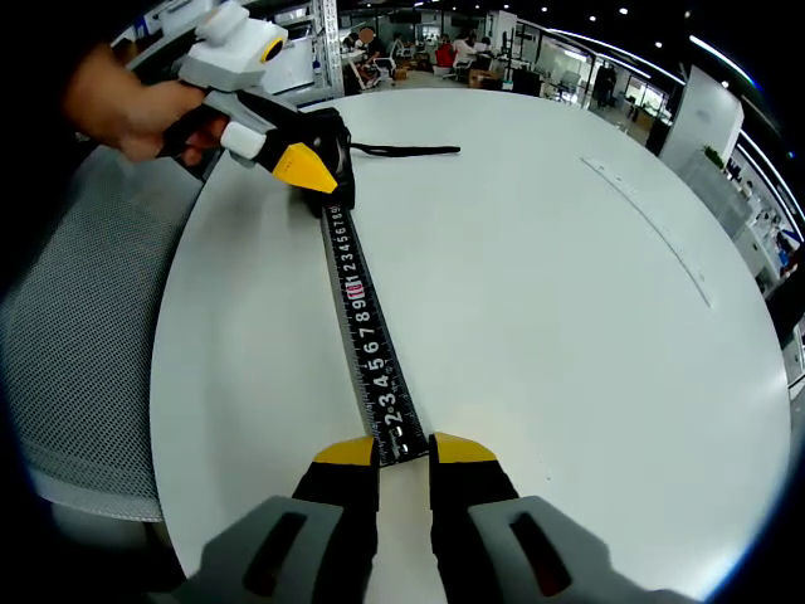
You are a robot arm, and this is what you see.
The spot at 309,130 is 3.0 in above the tabletop.
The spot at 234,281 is 0.0 in above the tabletop.
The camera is 5.6 in above the tabletop.
